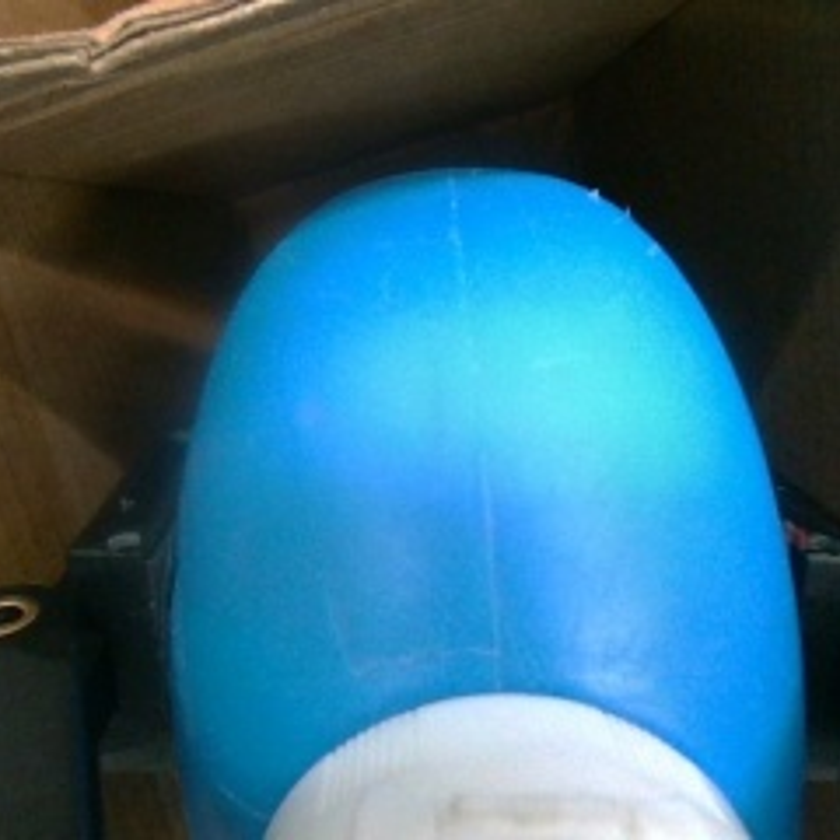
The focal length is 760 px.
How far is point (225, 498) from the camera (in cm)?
7.4
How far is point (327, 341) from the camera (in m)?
0.073
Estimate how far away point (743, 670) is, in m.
0.067
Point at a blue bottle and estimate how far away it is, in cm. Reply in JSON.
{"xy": [481, 509], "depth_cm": 6.6}
